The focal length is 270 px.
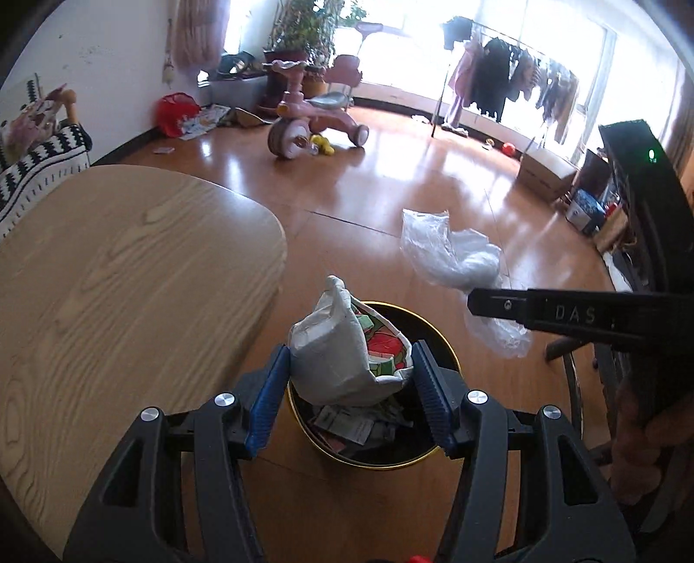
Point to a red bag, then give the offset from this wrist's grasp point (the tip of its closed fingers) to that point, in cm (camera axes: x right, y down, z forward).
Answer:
[175, 113], offset (-126.0, -126.2, 121.7)

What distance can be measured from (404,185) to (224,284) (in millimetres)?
1238

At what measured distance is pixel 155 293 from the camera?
14.4cm

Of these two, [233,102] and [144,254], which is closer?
[144,254]

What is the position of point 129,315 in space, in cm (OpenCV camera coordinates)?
(-14.3, 2.3, 12.9)

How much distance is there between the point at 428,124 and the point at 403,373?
294.2cm

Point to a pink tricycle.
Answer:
(312, 126)

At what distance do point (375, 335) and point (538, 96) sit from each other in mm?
2638

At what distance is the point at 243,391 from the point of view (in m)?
0.080

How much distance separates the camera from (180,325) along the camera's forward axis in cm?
13.4

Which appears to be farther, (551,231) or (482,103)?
(482,103)

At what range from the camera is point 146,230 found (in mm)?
182

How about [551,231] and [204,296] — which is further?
[551,231]

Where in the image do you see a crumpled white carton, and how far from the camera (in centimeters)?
(336, 346), 10.2 centimeters

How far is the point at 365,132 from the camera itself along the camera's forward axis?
1456 millimetres

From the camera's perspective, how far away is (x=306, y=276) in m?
0.755

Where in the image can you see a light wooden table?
(108, 282)

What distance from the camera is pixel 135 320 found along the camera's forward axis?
0.128 meters

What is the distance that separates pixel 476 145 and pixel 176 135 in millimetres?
2691

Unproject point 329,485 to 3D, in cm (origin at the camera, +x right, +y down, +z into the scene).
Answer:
(-3.5, 39.9, 40.5)

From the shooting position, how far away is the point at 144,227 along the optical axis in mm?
184
